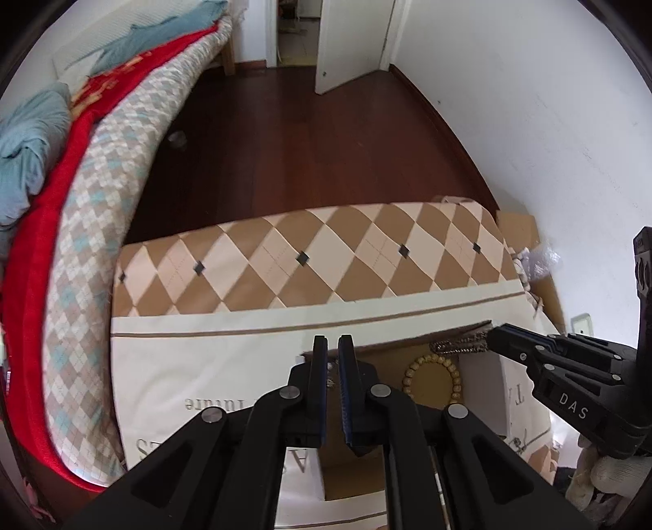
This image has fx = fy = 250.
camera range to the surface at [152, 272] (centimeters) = 25.1
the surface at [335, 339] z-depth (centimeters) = 24.5
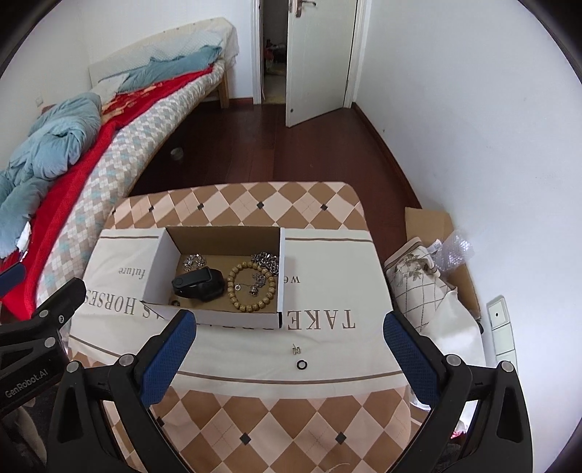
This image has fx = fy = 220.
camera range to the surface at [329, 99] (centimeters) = 159.6
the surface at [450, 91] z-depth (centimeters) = 57.4
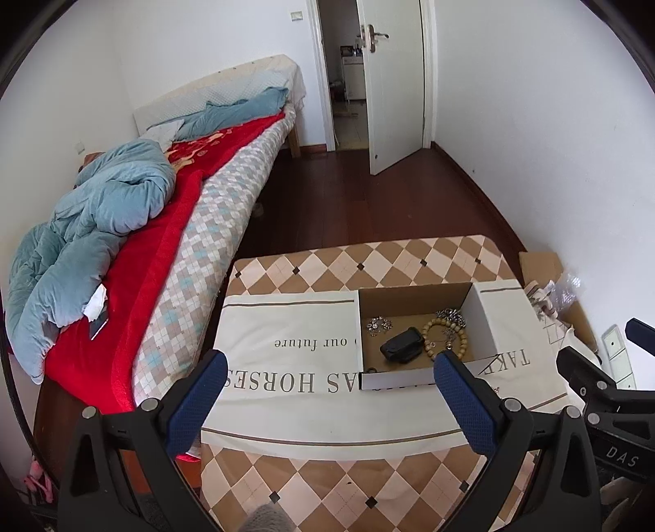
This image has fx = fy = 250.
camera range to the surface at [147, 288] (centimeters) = 41.3
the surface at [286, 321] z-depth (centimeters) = 39.9
